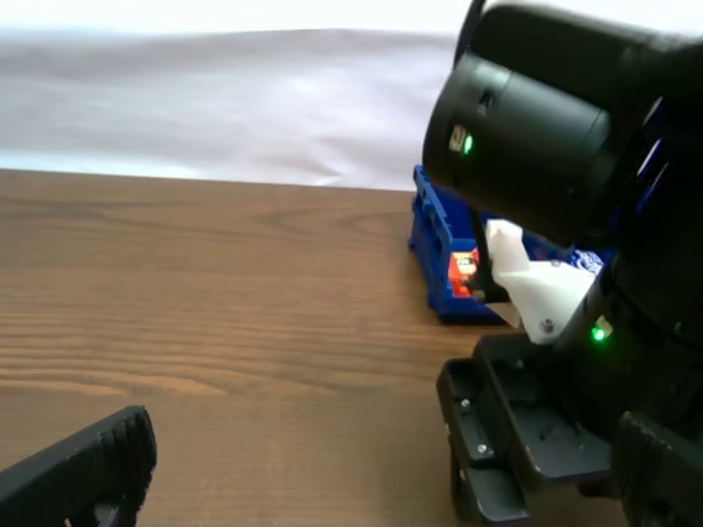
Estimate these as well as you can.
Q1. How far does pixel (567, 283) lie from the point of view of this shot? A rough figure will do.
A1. It's 21 cm away.

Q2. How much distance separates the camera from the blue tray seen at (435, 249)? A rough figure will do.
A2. It's roughly 40 cm from the lens.

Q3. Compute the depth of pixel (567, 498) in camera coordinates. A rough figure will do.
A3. Around 27 cm.

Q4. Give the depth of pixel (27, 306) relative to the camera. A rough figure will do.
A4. 38 cm from the camera.

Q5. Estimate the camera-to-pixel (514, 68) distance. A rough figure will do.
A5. Close to 14 cm.

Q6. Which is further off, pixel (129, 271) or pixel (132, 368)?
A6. I'd go with pixel (129, 271).

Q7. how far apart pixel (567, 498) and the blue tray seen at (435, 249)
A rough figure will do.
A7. They're about 20 cm apart.

